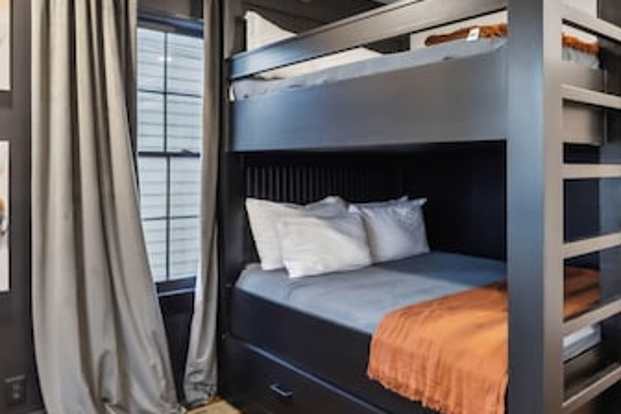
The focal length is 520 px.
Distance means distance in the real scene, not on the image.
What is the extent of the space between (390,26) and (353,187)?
190 cm

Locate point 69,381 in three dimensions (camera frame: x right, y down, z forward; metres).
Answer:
(-1.08, 0.80, 2.68)

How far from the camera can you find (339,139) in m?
2.21

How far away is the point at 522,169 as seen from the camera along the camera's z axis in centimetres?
145

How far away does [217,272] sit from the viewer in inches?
124

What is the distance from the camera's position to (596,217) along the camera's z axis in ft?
7.10

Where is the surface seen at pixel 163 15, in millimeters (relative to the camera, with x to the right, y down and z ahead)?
(-789, -1067, 2983)

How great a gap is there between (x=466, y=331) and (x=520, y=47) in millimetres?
968

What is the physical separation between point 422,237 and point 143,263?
1.66 m

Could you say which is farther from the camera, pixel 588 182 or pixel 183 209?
pixel 183 209

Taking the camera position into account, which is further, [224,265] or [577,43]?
[224,265]

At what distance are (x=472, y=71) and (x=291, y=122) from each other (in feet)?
3.70

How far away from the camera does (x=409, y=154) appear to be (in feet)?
10.8

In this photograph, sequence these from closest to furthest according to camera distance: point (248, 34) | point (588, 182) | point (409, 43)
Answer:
point (588, 182) → point (248, 34) → point (409, 43)

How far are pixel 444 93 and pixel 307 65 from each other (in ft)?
4.49

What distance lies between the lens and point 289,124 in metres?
2.58

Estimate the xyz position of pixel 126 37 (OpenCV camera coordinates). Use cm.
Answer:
(-92, -88, 282)

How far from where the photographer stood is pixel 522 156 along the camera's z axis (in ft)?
4.74

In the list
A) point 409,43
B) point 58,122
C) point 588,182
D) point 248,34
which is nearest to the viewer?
point 588,182

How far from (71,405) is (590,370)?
2313mm

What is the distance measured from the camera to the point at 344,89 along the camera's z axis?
85.9 inches

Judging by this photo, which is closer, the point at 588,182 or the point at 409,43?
the point at 588,182

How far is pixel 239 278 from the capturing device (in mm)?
3106
